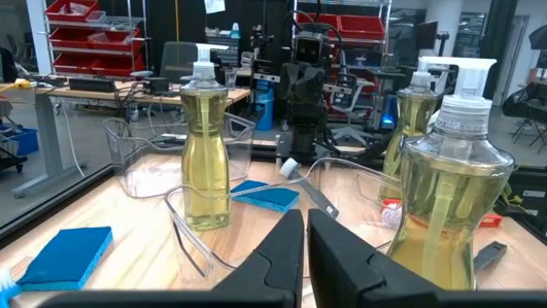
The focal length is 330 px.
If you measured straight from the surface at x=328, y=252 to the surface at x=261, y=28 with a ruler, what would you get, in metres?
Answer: 4.496 metres
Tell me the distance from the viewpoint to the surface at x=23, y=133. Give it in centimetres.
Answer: 302.6 centimetres
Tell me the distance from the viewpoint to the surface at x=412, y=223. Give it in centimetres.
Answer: 22.6 centimetres
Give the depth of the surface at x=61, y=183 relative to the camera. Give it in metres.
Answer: 2.616 metres
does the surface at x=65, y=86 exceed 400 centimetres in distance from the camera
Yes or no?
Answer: no
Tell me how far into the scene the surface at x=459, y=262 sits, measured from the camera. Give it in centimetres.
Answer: 22.4 centimetres
